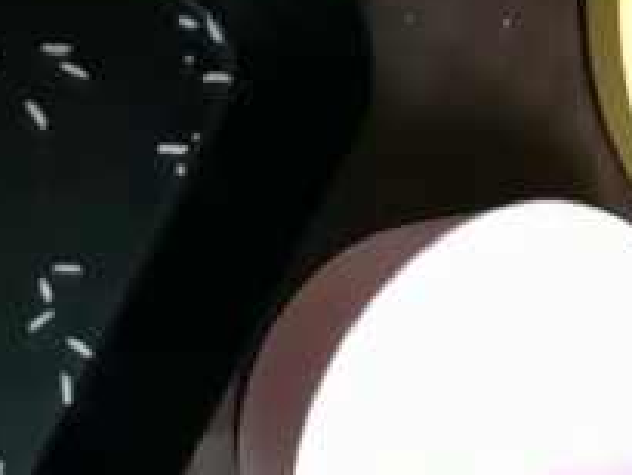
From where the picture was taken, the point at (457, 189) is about 0.27 metres away.
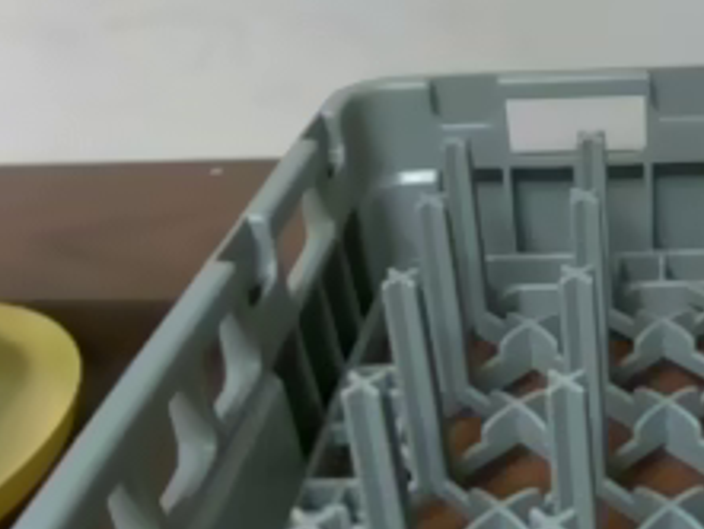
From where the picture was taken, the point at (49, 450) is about 0.40 metres away.
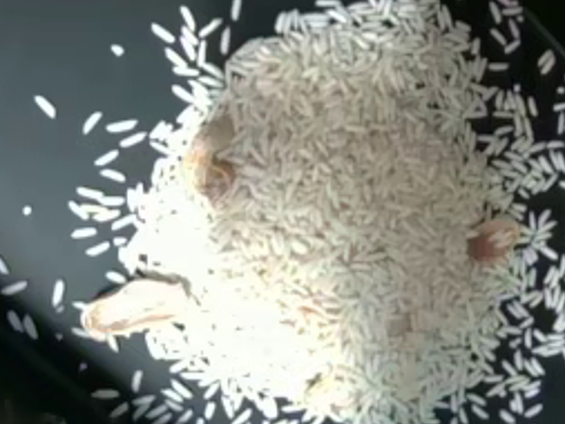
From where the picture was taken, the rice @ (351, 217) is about 0.21 metres away.
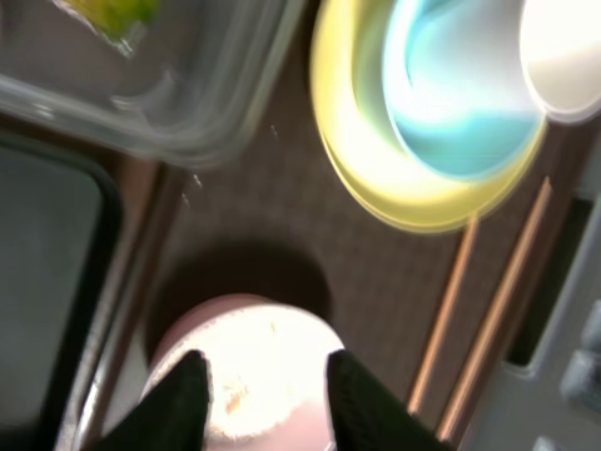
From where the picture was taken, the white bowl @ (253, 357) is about 0.25 metres away.
